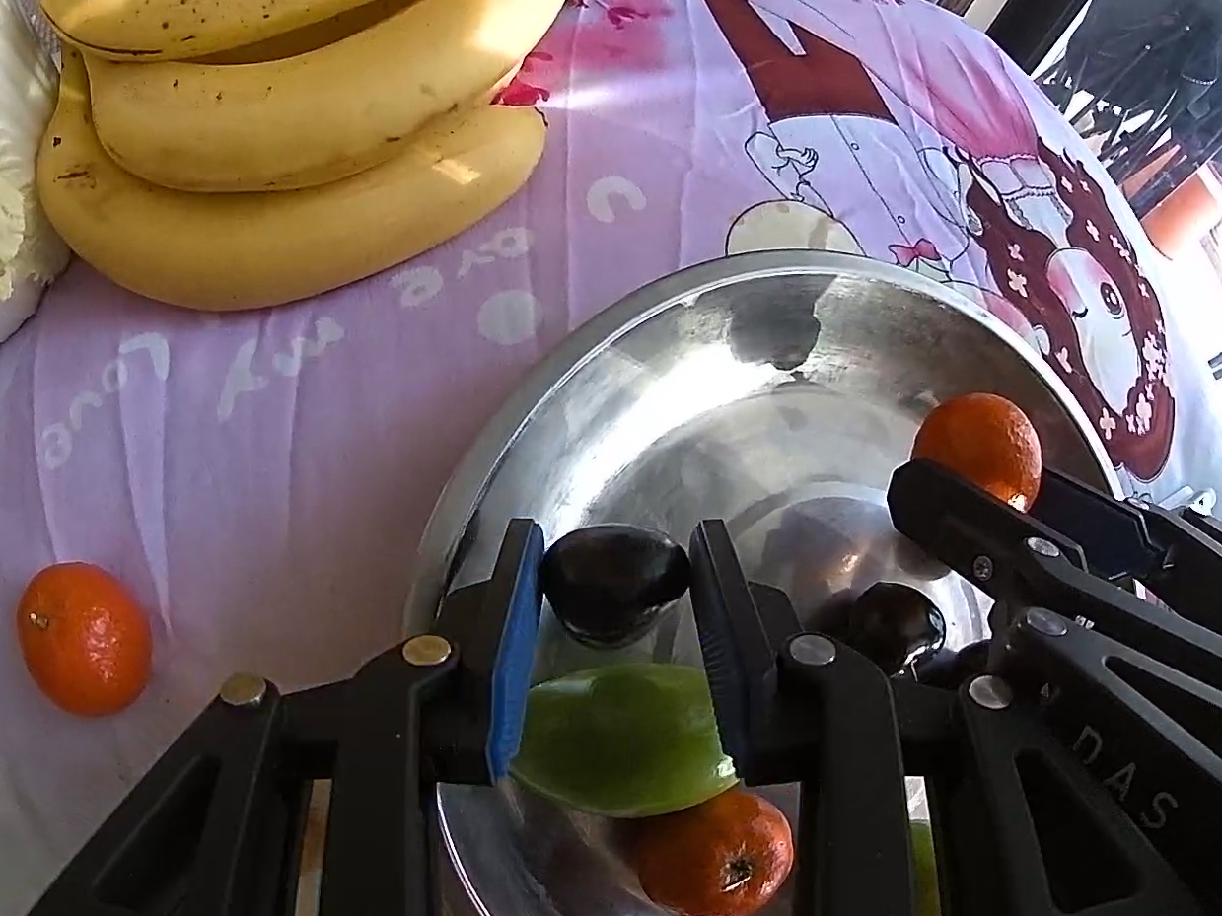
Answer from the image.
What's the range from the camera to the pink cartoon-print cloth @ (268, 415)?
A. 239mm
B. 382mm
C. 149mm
C
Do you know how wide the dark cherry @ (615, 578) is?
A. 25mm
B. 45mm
A
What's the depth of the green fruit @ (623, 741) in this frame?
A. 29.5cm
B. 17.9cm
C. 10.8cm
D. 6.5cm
C
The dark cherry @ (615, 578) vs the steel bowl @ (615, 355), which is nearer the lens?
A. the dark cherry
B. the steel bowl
A
